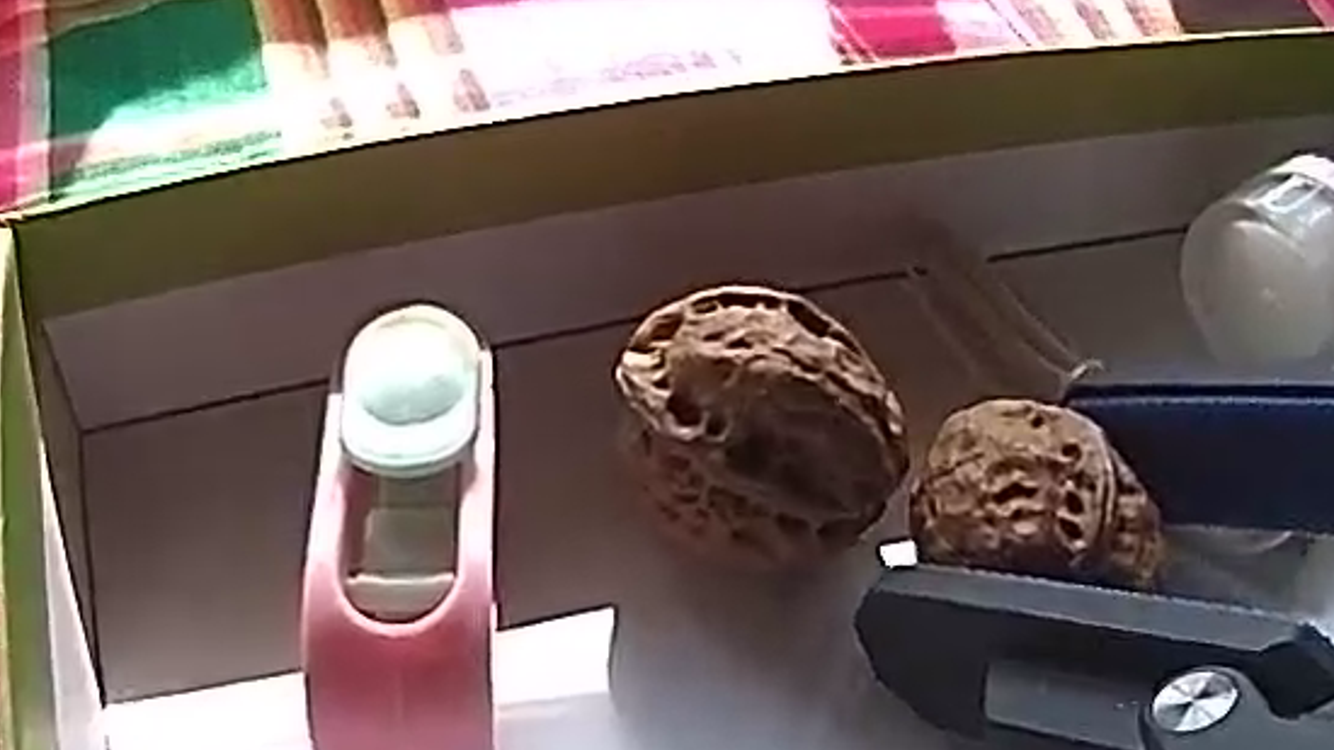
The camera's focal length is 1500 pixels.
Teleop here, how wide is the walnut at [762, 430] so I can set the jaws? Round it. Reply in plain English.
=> The span of the walnut at [762, 430] from edge to edge is 3 centimeters.
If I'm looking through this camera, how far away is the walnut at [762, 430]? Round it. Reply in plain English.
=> The camera sees the walnut at [762, 430] at a depth of 15 centimeters.
